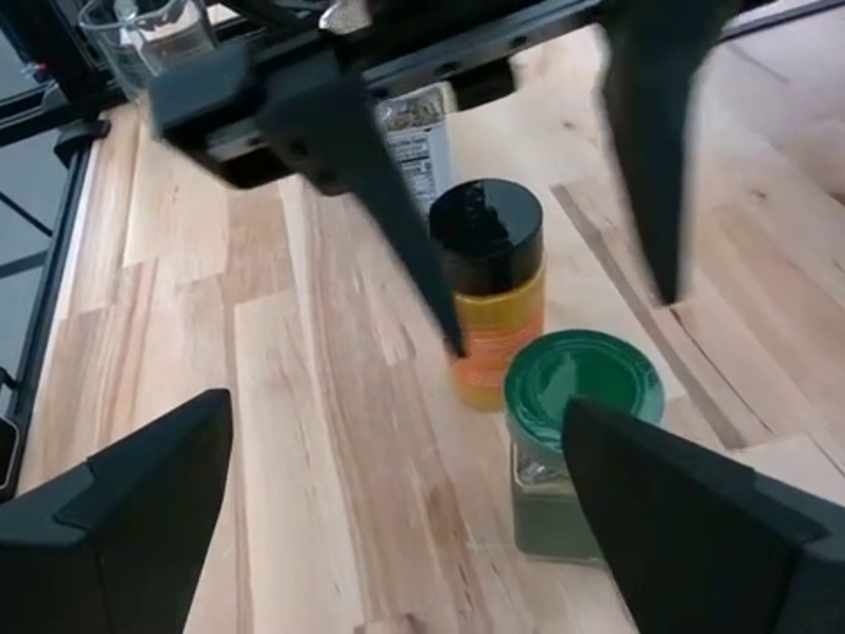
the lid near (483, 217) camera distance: 20 cm.
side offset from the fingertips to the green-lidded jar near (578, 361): Right by 6 cm.
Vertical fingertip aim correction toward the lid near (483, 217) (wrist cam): Up.
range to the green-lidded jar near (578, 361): 17 cm.
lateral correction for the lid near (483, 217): Right.
